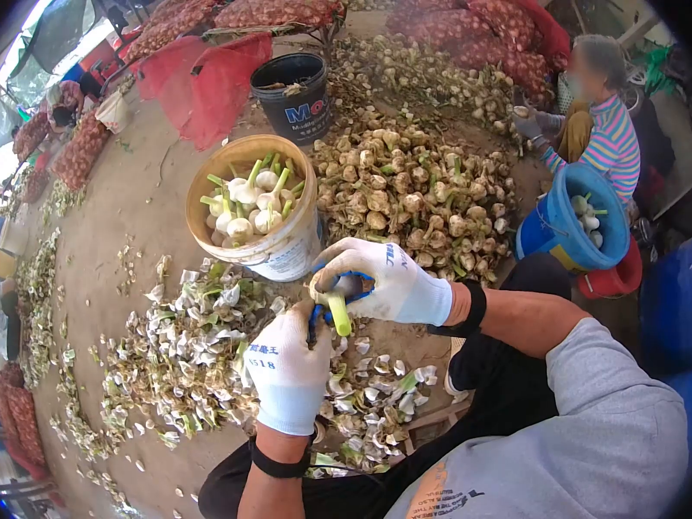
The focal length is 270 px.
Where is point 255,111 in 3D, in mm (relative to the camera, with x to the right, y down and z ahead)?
(-463, -775, 1185)

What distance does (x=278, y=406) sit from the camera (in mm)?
235

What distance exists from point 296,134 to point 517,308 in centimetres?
98.7

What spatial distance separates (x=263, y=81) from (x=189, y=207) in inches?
24.83

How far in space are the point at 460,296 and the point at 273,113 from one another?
992 mm

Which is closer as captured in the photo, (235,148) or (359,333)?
(235,148)

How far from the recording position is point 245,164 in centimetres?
68.9

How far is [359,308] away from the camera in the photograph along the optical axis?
0.938ft

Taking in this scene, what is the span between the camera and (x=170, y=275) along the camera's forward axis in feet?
3.052

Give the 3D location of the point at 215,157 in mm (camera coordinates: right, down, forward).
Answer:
(-342, -274, 611)

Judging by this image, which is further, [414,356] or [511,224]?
[511,224]

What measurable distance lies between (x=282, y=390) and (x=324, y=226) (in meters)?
0.717

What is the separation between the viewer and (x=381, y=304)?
28.1 centimetres

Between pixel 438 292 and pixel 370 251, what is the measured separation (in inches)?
3.65

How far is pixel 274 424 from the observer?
0.787ft

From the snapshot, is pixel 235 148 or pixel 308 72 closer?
pixel 235 148

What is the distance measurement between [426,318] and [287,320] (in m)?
0.154

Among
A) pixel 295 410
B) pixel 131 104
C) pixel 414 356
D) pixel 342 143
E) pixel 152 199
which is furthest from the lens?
pixel 131 104

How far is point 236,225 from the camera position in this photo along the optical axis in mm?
516

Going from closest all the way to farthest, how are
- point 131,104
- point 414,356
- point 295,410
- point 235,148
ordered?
point 295,410
point 235,148
point 414,356
point 131,104

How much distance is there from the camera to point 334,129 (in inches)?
42.63

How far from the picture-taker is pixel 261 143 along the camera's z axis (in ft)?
2.059

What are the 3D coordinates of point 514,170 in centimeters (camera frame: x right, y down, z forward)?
(81.7, -43.4, 105.5)
